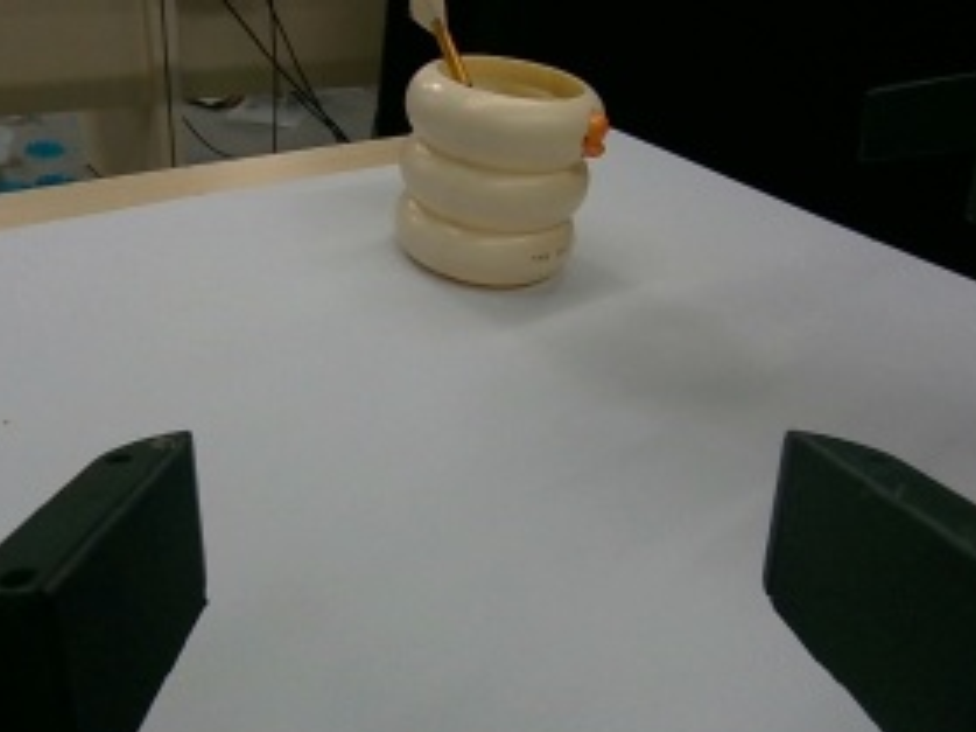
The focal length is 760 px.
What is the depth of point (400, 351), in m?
0.36
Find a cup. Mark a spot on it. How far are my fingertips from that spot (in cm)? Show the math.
Where the fingertips would meet: at (491, 470), depth ≈ 11.4 cm
Cup: at (505, 131), depth ≈ 35.9 cm
Ahead = object depth - fingertip depth = 35.9 - 11.4 = 24.5 cm
Right of the fingertips ≈ 2.8 cm
Down from the fingertips ≈ -14.5 cm
Total distance = √(ahead² + right² + down²) = √(24.5² + 2.8² + (-14.5)²) = 28.6 cm
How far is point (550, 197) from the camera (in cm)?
38.6
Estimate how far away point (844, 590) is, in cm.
8.7
